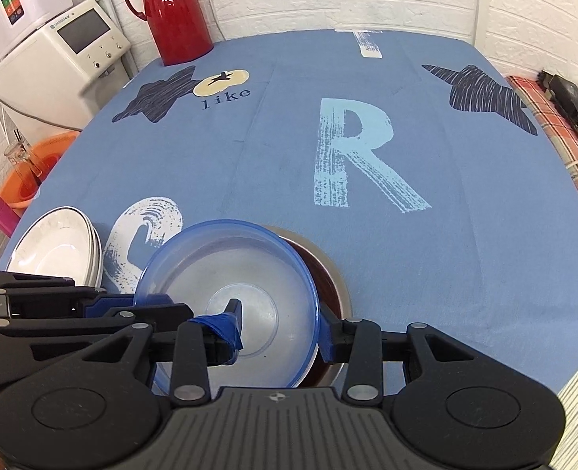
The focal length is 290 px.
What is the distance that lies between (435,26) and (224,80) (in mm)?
549

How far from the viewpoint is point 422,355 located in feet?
0.228

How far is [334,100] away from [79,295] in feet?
1.295

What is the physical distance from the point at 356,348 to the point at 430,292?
17.7 cm

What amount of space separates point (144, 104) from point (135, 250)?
14.36 inches

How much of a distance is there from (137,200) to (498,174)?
443 millimetres

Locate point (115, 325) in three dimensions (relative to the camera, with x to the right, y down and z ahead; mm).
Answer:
(-71, 38, 103)

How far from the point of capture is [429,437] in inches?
1.56

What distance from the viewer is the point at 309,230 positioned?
0.903 ft

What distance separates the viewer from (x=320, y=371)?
0.148 m

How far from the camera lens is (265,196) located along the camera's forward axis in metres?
0.307

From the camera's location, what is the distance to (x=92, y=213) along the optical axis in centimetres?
34.0

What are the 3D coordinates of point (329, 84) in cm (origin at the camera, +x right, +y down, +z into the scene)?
(6.6, -23.9, 42.7)

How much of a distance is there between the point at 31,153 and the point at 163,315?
883 mm

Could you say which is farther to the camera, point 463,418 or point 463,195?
point 463,195

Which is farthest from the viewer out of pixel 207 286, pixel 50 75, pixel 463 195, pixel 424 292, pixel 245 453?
pixel 50 75

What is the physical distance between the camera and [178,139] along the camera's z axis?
397mm

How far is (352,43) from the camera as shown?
535 mm

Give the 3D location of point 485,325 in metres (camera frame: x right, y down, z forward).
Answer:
(0.164, 0.075, 0.198)

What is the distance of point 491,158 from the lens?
0.297 meters

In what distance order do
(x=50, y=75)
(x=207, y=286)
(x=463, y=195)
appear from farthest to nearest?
(x=50, y=75), (x=463, y=195), (x=207, y=286)

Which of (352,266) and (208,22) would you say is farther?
(208,22)

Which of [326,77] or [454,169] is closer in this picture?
[454,169]
